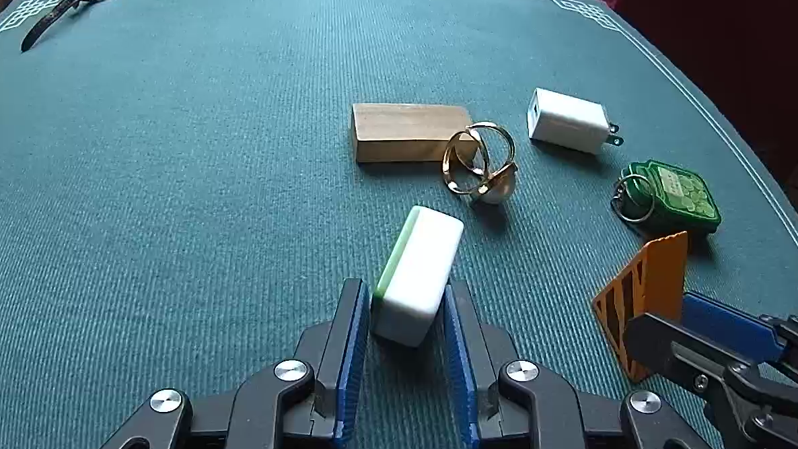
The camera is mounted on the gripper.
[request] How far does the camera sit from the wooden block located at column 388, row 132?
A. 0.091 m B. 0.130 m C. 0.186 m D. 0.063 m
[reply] C
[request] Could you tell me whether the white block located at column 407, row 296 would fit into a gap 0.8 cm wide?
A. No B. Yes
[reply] A
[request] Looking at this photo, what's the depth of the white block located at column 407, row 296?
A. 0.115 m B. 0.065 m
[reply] A
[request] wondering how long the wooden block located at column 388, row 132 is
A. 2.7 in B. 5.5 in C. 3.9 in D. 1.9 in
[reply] D
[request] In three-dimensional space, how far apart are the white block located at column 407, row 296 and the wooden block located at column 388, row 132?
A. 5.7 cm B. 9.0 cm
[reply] B
